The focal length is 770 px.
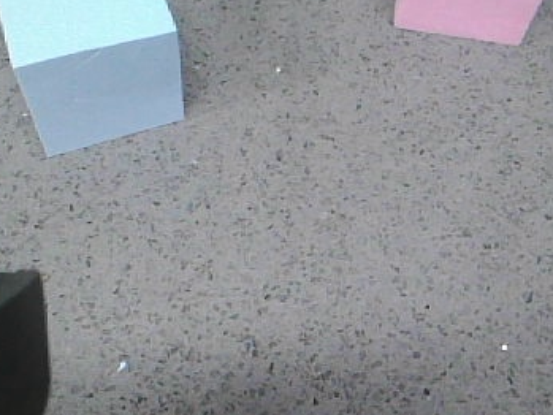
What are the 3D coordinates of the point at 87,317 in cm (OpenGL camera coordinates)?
(-7.0, -4.1, -29.8)

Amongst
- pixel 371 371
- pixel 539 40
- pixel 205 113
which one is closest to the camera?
pixel 371 371

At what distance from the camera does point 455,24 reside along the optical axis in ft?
1.188

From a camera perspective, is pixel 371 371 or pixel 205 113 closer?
pixel 371 371

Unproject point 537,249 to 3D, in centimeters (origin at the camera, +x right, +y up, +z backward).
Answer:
(10.8, -1.7, -31.9)

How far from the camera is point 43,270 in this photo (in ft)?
1.002

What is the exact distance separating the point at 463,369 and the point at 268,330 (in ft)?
0.244

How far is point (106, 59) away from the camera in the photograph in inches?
11.35

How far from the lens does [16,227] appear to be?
314 millimetres

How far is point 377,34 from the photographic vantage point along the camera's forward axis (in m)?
0.369

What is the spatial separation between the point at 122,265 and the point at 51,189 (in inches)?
1.82

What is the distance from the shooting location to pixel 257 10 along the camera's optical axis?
14.64 inches

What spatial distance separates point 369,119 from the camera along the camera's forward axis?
34.5 centimetres

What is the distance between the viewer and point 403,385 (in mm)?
292

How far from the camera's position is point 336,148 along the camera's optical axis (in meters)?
0.337

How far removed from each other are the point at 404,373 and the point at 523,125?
0.129m

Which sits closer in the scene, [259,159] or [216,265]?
[216,265]

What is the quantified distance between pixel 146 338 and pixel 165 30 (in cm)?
11.4

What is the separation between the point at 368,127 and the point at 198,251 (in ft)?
0.309

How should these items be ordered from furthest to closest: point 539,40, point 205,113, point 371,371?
point 539,40, point 205,113, point 371,371

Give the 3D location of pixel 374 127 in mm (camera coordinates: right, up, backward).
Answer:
(44, 36, -344)

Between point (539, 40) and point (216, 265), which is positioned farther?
point (539, 40)

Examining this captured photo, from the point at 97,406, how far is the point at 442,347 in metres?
0.128
